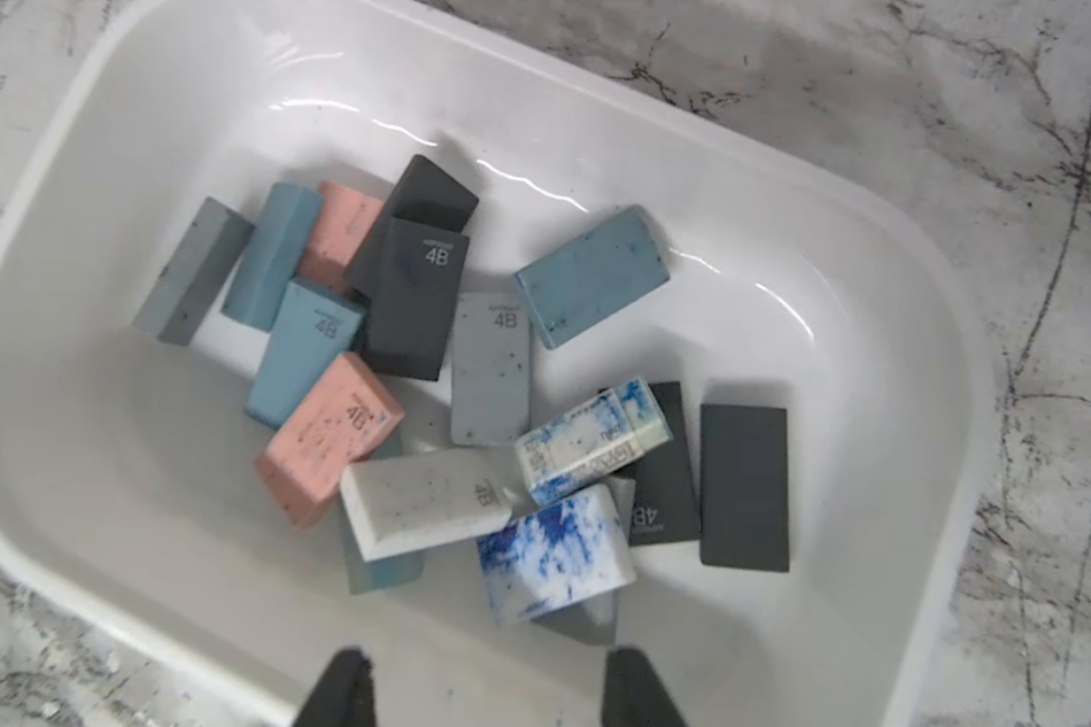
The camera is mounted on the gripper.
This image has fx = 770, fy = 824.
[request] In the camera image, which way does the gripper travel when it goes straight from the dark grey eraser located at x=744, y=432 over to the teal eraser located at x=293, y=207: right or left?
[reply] Left
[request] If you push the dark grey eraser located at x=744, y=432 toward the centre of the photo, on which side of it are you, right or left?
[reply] Right
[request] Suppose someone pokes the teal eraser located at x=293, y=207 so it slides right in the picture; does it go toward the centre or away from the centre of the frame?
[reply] Toward the centre
